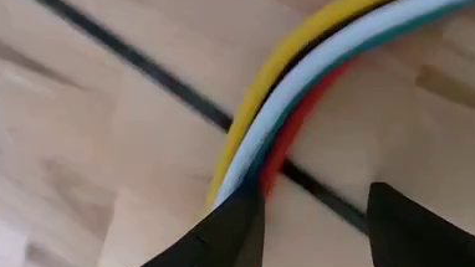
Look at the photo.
end effector centering move for the black strip at (213, 114): Left 3 centimeters; up 2 centimeters
